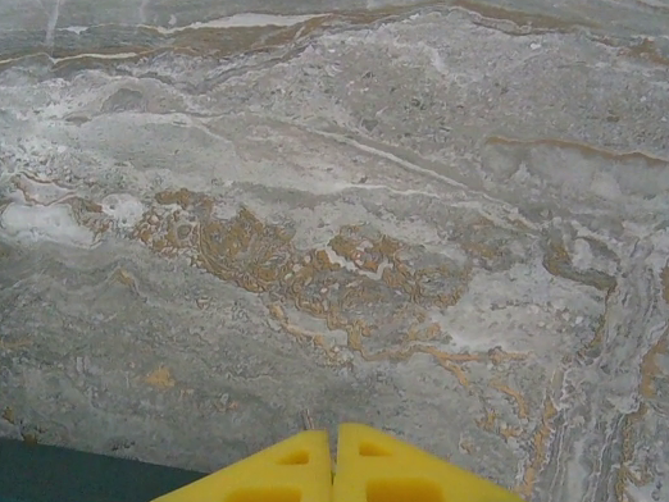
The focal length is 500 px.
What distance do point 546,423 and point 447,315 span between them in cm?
4.6

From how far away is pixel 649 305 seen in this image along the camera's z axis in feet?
0.558

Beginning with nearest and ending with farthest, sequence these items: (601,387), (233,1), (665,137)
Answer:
(601,387) < (665,137) < (233,1)

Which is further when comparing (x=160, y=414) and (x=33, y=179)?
(x=33, y=179)

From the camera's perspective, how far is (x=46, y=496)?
147 mm

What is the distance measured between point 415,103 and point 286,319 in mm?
97

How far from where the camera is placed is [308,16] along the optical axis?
21.1 cm

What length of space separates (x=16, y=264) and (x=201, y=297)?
0.073 m

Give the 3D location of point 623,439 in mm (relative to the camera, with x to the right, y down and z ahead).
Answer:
(92, 60, 158)

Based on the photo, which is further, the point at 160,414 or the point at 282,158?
the point at 282,158

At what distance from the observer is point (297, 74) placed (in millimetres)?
202

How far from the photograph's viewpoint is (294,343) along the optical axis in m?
0.171

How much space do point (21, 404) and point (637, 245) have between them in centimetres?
22.2

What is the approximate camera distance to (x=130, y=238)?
185mm

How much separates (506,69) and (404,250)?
0.280 feet

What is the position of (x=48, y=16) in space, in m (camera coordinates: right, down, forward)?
(-0.125, -0.103, 0.217)

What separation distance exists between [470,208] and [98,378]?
0.145m

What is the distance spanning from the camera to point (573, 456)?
157 mm

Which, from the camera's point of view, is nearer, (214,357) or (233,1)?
(214,357)

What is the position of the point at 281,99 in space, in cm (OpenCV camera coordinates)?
(-2.1, -6.0, 20.0)

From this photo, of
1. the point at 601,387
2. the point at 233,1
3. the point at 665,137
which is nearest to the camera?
the point at 601,387

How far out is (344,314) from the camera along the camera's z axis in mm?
174

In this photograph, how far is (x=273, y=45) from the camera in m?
0.207
